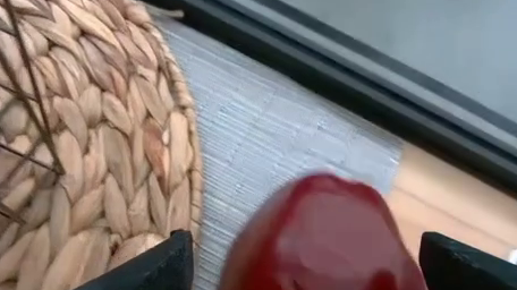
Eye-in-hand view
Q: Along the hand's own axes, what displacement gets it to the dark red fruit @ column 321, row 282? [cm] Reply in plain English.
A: The fingertips need to go 0.3 centimeters to the right, 1.5 centimeters down and 0.2 centimeters forward.
